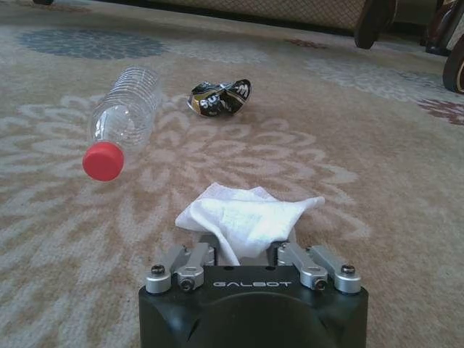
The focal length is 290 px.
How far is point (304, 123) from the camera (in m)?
0.465
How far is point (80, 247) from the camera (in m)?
0.207
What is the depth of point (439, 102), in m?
0.686
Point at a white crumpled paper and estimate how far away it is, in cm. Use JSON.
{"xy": [246, 218], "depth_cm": 21.6}
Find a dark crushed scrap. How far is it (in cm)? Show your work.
Pixel: (219, 98)
Edge pixels: (187, 101), (249, 96)
Apparent size = sqrt((249 - 187)^2 + (101 - 96)^2) = 62 px
Real size ≈ 9.3 cm
Depth = focal length * real size / apparent size = 290 * 9.3 / 62 = 43.5 cm
